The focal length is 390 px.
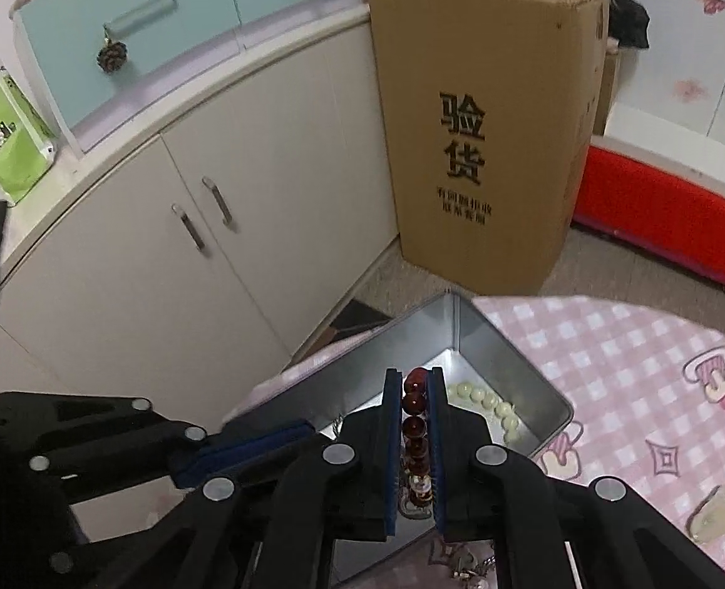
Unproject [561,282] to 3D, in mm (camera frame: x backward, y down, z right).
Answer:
(-1069, -34, 605)

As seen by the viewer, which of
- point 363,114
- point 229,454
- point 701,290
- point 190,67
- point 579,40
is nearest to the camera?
point 229,454

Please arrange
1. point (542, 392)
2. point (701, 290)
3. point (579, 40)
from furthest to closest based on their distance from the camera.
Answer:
point (701, 290) > point (579, 40) > point (542, 392)

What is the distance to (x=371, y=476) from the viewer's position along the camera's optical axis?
3.03 inches

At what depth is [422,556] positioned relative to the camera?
0.577 feet

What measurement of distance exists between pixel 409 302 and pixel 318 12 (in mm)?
830

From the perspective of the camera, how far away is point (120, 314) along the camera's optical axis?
560 millimetres

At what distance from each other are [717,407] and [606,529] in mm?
235

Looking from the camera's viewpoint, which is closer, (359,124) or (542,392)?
(542,392)

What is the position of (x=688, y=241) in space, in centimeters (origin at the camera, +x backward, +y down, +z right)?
(-85.1, -15.4, 97.2)

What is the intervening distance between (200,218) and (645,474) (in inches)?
26.97

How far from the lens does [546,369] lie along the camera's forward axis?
0.227 metres

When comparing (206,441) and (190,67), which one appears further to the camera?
(190,67)

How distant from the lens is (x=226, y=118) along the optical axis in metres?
0.574

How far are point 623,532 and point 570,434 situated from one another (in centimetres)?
17.5

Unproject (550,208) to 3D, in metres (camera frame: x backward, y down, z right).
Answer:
(-0.759, -0.188, 0.407)

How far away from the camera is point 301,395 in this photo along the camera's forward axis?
191mm

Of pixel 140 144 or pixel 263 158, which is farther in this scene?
pixel 263 158

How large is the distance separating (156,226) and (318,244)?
0.432 metres

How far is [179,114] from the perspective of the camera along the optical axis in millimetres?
507

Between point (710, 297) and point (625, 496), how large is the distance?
136.4 centimetres

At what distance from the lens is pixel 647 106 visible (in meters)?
0.939

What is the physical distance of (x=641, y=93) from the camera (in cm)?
92.1
